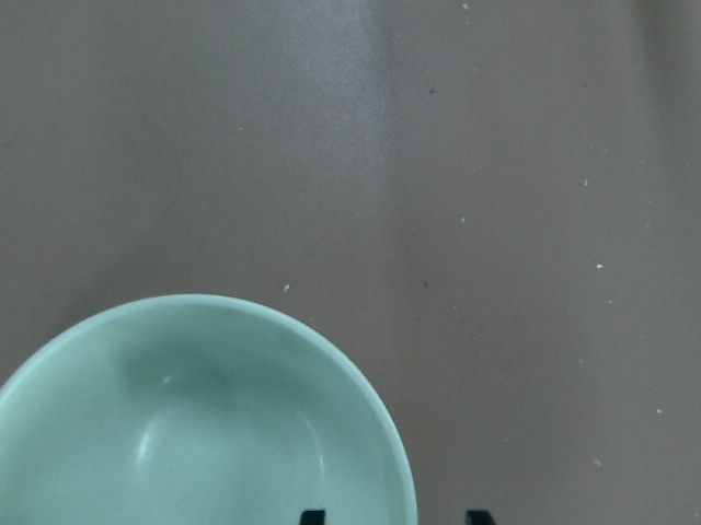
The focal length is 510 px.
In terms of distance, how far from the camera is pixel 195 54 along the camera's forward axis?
223mm

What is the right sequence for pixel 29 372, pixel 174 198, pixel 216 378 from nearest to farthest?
pixel 29 372 < pixel 216 378 < pixel 174 198

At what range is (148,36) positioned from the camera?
0.223 meters

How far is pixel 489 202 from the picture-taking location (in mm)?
219

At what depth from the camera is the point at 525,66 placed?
0.228m

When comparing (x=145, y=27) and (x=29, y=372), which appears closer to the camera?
(x=29, y=372)

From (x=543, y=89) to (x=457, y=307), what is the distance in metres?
0.106

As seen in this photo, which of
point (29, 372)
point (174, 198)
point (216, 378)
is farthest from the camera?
point (174, 198)

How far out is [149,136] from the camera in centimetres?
21.8

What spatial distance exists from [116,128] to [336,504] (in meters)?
0.177

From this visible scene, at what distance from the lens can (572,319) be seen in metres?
0.214

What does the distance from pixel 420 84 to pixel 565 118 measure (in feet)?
0.218

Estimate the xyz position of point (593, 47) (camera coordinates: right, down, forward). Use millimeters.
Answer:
(110, -97, 230)

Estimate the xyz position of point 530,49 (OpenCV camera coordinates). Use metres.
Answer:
(0.081, -0.096, 0.229)

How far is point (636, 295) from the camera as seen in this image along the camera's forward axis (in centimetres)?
21.6

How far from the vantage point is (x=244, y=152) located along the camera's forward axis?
218mm

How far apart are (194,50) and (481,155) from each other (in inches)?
5.30

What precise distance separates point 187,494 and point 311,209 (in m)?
0.122

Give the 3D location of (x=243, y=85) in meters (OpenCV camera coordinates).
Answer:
(-0.047, -0.077, 0.222)

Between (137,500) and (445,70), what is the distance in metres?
0.216

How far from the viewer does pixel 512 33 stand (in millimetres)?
229
